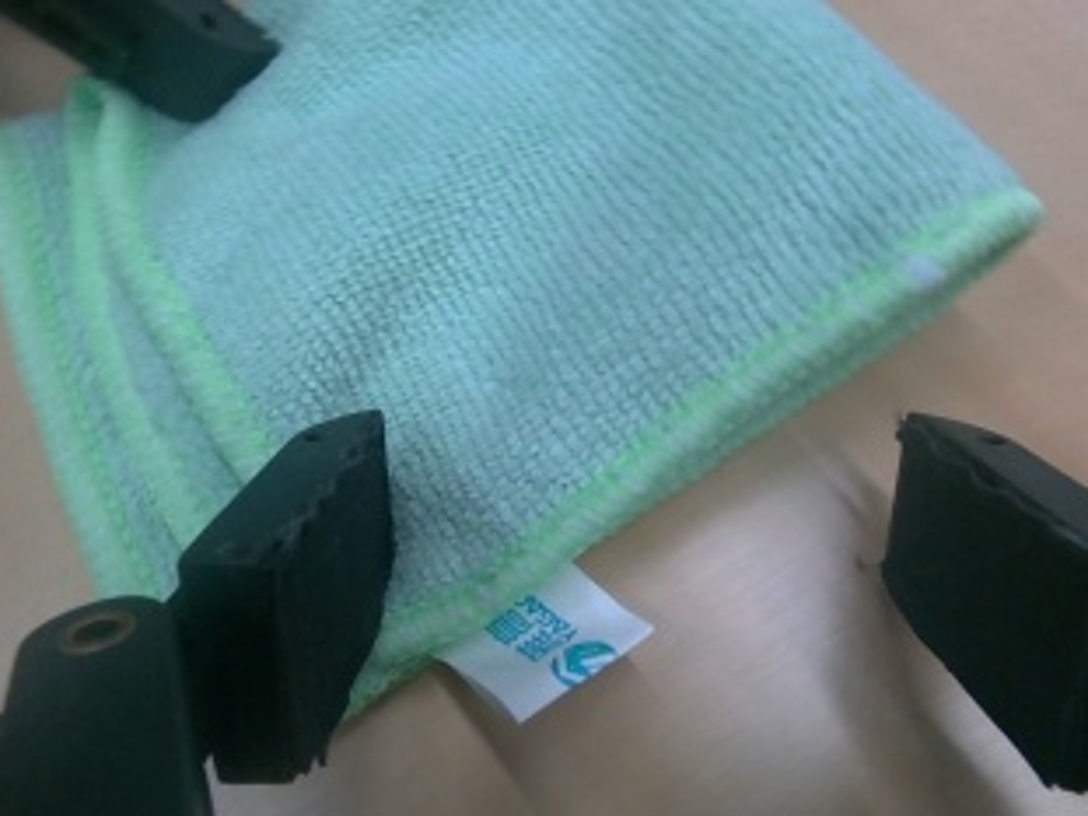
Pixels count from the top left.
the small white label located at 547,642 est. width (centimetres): 2
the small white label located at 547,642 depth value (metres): 0.09
